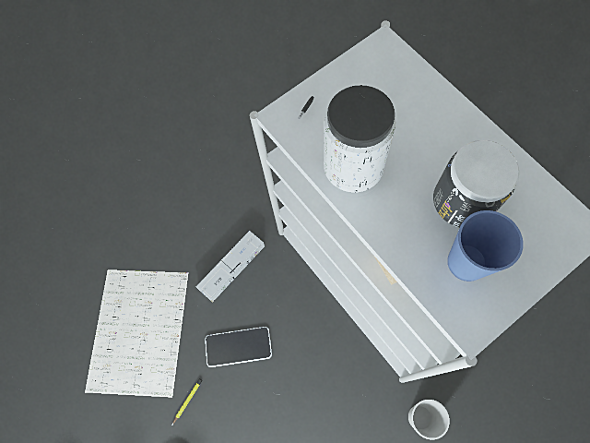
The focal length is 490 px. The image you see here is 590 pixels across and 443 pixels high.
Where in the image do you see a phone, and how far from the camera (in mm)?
(238, 346), 1171 mm

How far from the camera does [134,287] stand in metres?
1.242

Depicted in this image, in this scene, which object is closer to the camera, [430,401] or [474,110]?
[474,110]

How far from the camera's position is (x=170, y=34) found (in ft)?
4.960

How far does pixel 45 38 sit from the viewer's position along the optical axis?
5.024 feet

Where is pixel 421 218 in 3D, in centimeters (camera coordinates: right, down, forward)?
(17.5, -0.4, 68.0)

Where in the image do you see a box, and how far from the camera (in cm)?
[230,266], 120.9 cm

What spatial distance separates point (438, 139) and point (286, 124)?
0.740ft

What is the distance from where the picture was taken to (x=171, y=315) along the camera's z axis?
1.213m

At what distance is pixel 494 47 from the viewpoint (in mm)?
1436

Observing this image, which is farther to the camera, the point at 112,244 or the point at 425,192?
the point at 112,244

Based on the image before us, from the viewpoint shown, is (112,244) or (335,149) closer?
(335,149)

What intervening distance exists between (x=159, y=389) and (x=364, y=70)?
0.852m

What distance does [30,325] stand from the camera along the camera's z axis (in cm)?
122.2

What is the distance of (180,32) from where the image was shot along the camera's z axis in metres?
1.512

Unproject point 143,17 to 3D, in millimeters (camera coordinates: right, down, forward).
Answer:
(-474, -636, 1540)

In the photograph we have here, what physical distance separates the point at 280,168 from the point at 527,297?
443 millimetres

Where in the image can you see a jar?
(358, 137)

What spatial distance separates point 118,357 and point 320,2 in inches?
46.27

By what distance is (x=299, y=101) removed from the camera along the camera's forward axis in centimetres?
75.4
